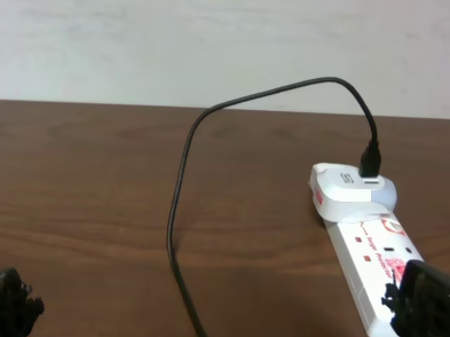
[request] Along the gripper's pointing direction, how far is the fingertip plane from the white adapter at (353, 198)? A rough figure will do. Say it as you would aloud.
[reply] twenty-two centimetres
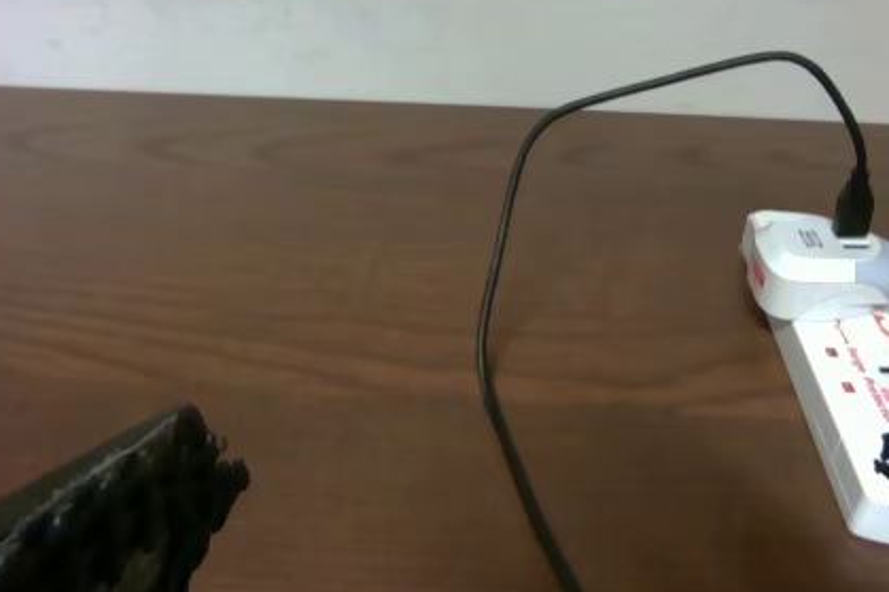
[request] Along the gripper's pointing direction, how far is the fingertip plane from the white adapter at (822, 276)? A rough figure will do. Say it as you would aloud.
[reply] twenty-two centimetres
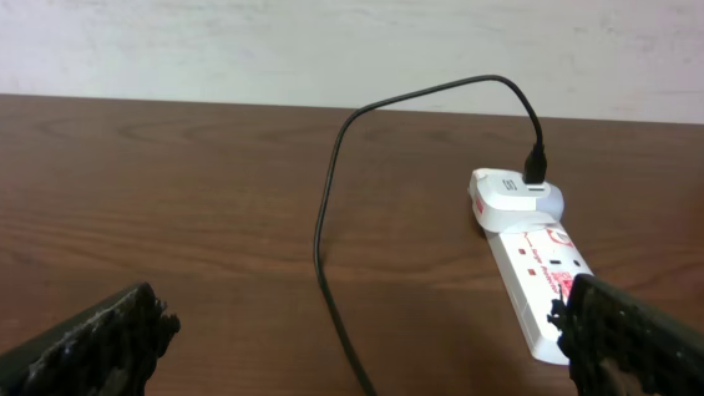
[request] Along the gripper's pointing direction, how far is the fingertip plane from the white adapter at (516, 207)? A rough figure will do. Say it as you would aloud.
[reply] twenty-two centimetres
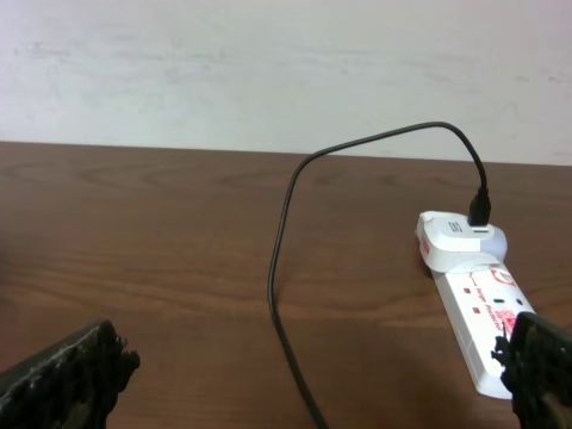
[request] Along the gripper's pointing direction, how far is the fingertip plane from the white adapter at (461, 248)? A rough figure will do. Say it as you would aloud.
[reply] twenty-two centimetres
